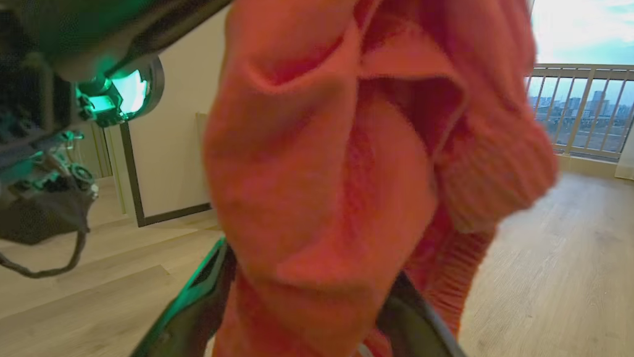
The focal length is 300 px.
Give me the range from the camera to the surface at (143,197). That's 1336 millimetres.
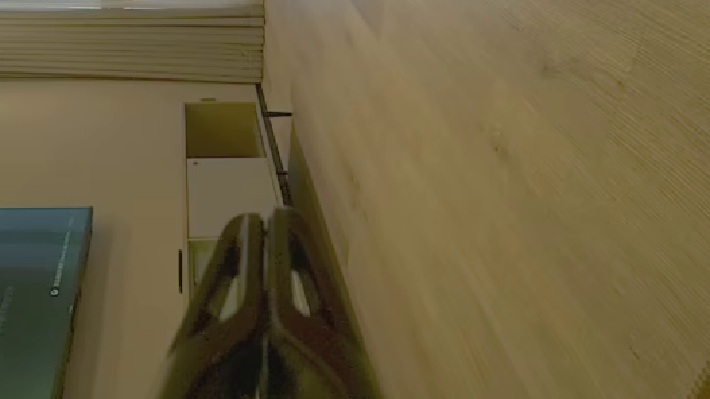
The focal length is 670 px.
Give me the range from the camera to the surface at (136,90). That's 3536 millimetres.
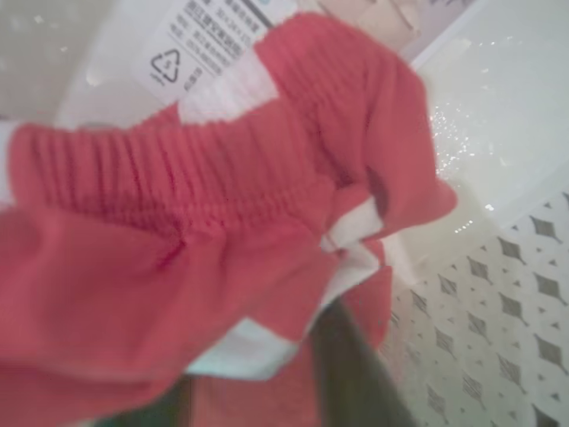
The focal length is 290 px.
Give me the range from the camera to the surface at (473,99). That's 100 millimetres.
